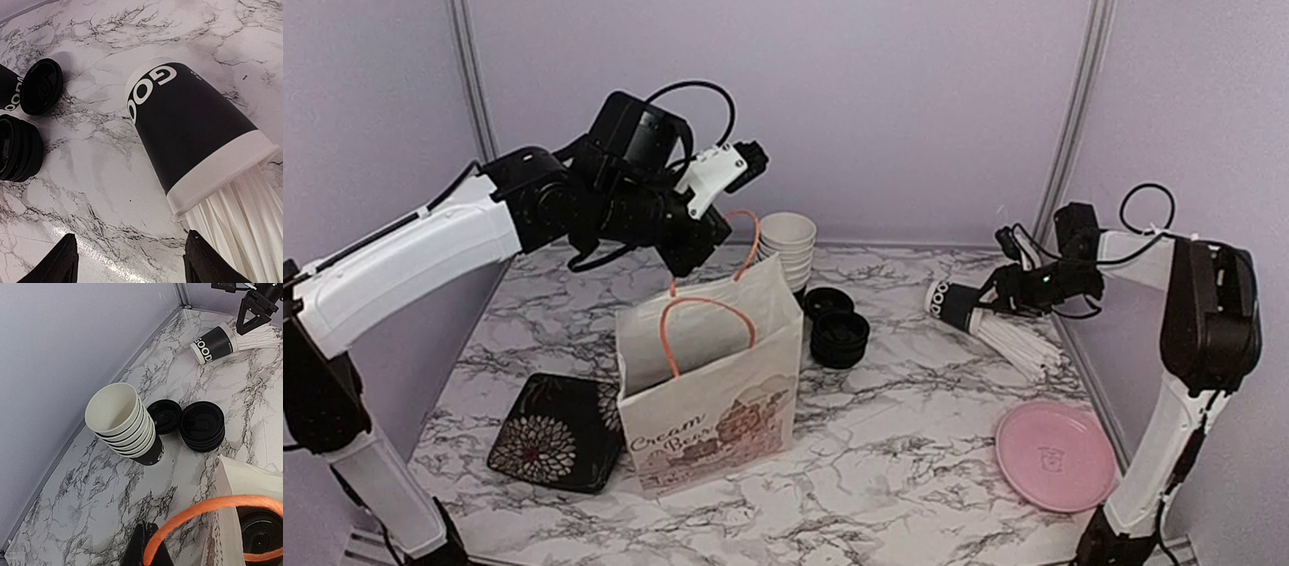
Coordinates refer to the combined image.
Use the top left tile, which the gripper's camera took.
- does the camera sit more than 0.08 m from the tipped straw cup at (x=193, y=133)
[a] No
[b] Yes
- b
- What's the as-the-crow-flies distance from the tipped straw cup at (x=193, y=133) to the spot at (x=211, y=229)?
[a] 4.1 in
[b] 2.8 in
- b
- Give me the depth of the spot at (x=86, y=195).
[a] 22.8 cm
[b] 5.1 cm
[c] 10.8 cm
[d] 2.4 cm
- a
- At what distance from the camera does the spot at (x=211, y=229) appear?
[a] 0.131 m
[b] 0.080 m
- a
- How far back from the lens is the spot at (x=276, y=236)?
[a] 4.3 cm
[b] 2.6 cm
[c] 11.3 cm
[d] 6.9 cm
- c
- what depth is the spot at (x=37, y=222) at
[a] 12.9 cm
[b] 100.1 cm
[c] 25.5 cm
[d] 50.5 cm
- c
